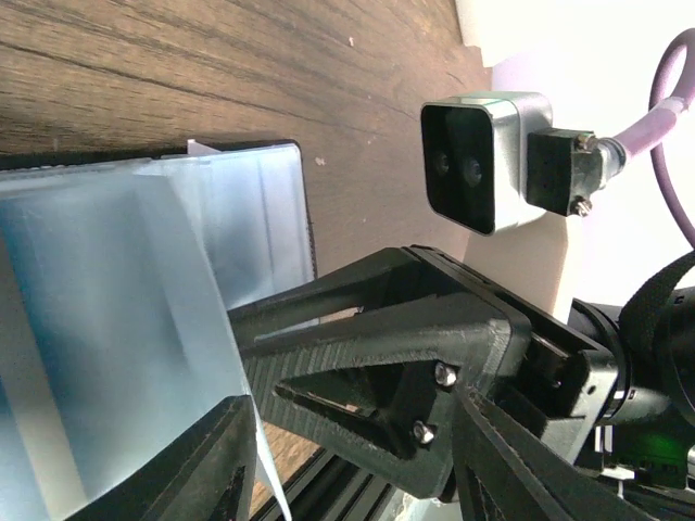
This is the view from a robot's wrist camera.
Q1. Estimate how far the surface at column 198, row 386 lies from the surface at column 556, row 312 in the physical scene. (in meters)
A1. 0.119

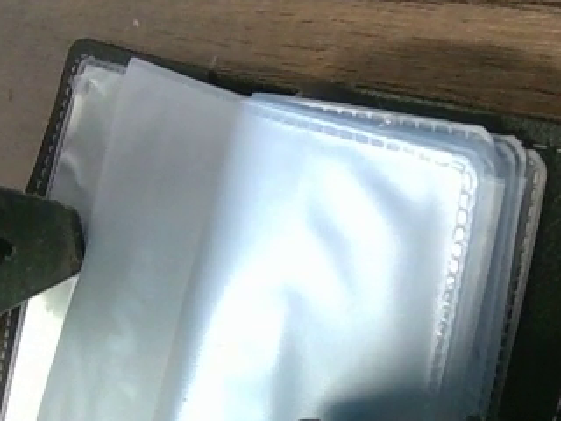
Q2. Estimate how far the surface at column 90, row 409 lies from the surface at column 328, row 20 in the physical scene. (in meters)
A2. 0.096

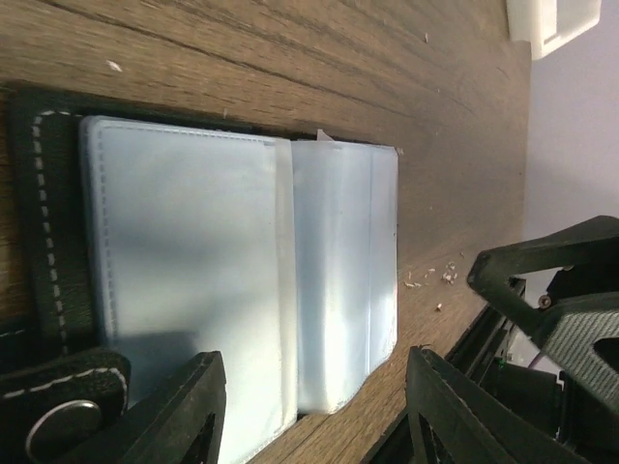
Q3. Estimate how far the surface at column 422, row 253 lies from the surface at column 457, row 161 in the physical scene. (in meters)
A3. 0.095

